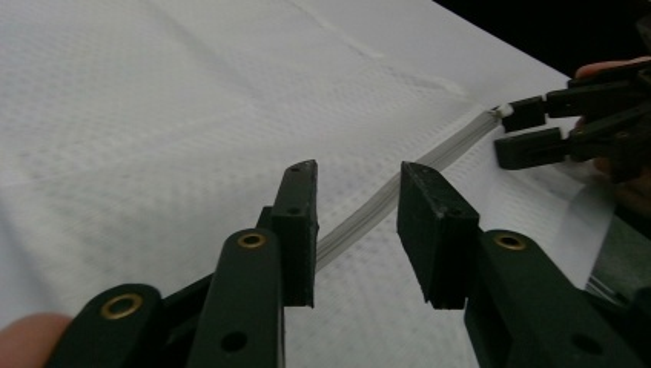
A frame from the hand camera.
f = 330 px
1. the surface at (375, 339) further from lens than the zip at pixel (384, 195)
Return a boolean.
false
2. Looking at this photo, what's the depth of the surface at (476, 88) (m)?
0.330 m
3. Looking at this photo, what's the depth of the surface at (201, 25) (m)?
0.274 m
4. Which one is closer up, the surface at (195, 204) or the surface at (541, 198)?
the surface at (195, 204)
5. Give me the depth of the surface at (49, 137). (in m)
0.170 m
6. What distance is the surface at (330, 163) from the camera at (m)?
0.210 m
